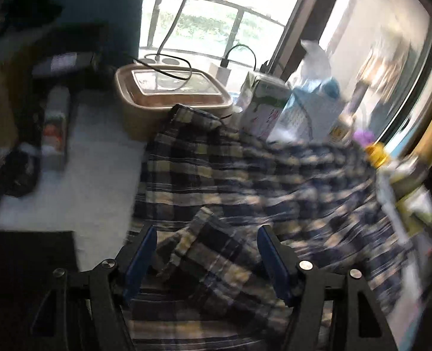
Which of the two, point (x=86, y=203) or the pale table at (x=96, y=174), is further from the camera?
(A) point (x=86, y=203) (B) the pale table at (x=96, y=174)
B
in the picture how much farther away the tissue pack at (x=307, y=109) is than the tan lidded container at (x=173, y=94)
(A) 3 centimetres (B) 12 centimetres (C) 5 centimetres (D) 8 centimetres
B
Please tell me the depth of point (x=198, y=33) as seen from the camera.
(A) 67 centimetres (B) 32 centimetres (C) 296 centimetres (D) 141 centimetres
D
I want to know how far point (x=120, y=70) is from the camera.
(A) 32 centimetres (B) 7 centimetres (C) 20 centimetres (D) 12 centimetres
C
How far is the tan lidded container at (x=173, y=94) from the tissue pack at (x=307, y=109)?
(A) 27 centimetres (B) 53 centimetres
A
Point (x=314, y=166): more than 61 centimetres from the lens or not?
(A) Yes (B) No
B
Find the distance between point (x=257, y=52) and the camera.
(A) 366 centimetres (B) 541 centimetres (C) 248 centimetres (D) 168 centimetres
D
